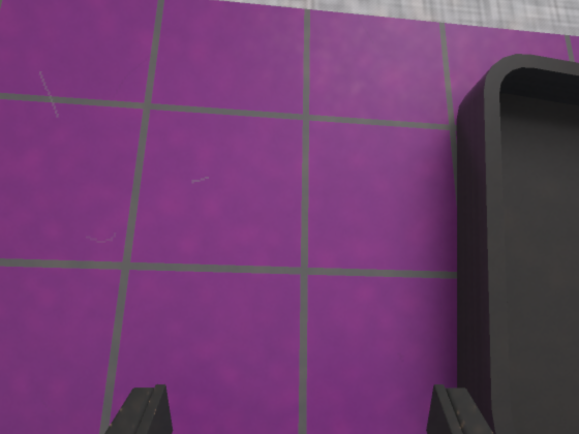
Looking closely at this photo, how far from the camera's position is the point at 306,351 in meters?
0.126

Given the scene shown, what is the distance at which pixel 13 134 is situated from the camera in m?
0.136

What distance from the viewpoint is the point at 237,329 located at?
12.6 cm

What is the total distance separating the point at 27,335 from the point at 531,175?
165 mm

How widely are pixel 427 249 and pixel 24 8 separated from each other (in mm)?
159

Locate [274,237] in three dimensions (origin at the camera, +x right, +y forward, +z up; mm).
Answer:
(-5, 134, -6)

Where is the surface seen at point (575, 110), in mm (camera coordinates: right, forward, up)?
(106, 154, 40)

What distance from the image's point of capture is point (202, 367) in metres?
0.123

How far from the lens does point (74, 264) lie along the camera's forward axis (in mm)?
127

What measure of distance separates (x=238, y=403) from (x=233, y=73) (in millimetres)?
106

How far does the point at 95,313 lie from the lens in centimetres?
12.4

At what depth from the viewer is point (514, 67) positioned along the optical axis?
0.137 meters

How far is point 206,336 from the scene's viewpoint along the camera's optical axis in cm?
12.5

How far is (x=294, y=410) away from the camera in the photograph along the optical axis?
12.2 cm

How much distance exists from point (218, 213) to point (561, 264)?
0.113 meters

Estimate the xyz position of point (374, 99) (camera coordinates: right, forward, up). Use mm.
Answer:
(31, 151, 42)
